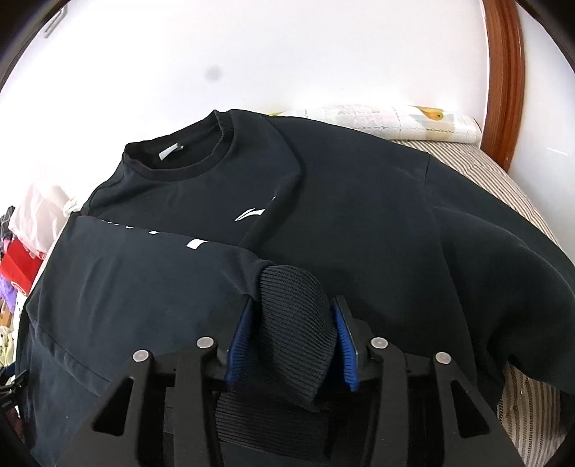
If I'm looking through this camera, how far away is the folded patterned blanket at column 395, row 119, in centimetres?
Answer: 26.4 centimetres
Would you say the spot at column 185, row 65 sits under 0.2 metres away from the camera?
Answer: nope
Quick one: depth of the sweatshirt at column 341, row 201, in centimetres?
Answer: 17.8 centimetres
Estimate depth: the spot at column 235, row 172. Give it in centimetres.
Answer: 22.7 centimetres
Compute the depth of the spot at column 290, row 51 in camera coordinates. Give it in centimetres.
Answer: 24.8 centimetres
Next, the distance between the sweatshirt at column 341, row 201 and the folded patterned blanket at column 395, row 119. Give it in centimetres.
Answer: 20.3 centimetres
